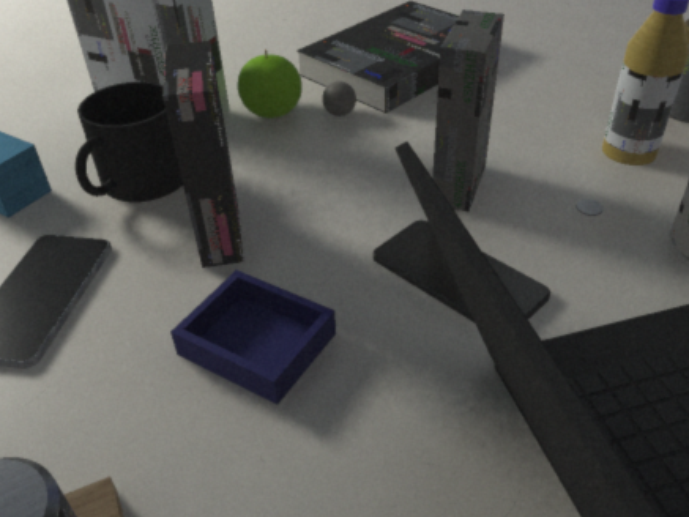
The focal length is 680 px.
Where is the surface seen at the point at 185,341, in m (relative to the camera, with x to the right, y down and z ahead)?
(-0.119, 0.062, 0.511)

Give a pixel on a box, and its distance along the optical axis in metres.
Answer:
[465, 104], 0.586 metres

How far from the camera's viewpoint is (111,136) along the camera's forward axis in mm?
638

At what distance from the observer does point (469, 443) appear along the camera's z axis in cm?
46.3

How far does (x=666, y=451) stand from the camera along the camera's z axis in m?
0.438

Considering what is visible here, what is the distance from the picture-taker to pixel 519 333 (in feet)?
0.858

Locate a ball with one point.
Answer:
(339, 98)

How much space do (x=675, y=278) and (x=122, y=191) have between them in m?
0.521

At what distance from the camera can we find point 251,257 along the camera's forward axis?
617 mm

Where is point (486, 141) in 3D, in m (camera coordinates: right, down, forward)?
(0.141, -0.116, 0.675)

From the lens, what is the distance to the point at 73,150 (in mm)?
766

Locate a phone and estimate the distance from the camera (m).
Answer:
(32, 303), 0.570 m

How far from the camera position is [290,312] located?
54.8 cm

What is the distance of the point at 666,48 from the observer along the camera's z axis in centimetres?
62.9
